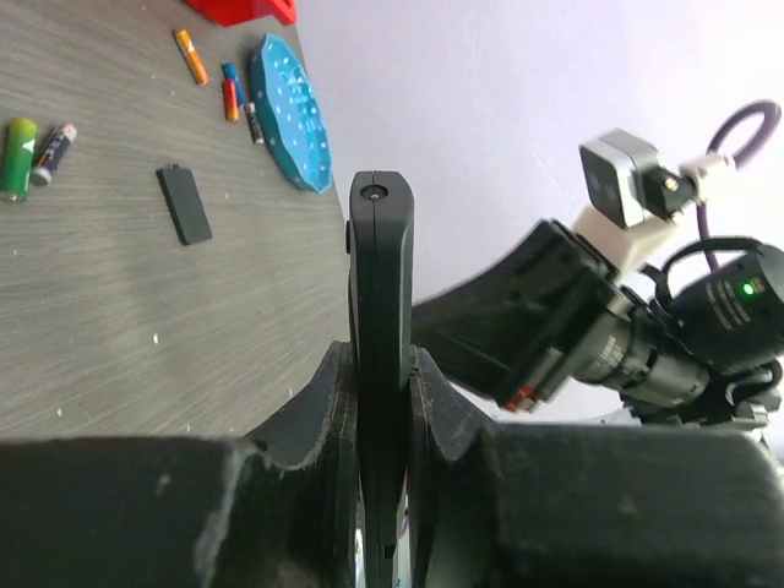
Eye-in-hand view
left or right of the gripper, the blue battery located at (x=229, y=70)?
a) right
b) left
b) left
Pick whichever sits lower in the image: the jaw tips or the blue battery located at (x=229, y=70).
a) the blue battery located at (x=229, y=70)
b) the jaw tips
b) the jaw tips
